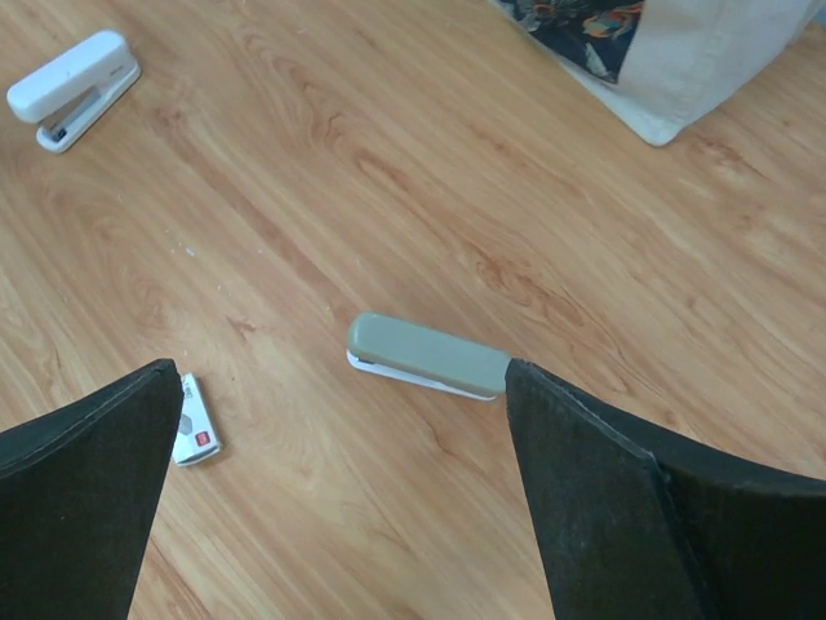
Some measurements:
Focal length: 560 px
Which is closer: the white stapler at (66, 93), the small white box?
the small white box
What is the length of the white stapler at (66, 93) at its widest or tallest, whichever is longer? Report lengths in centimetres.
~9.7 centimeters
